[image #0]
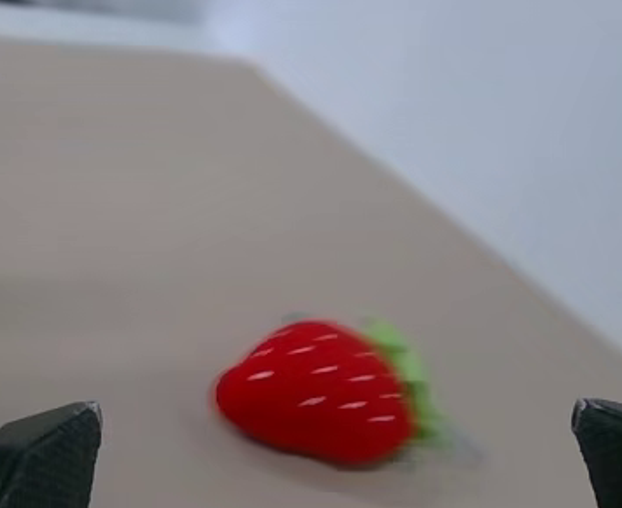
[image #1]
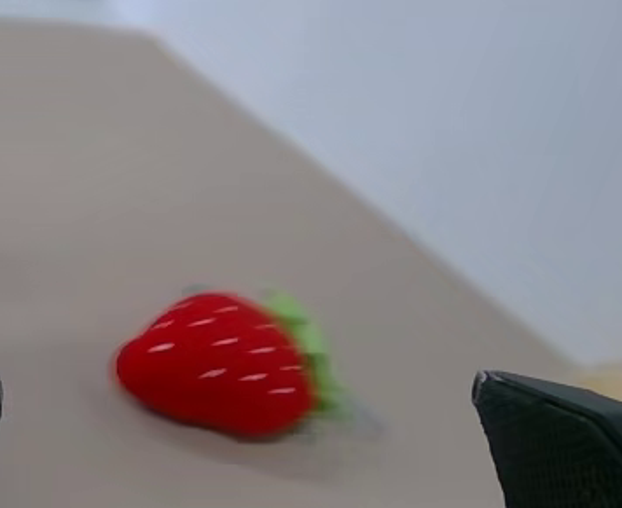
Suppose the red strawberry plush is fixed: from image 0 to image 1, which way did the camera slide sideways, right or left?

right

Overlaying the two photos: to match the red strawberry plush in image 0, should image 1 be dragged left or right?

right

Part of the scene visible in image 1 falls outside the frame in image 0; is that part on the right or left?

right

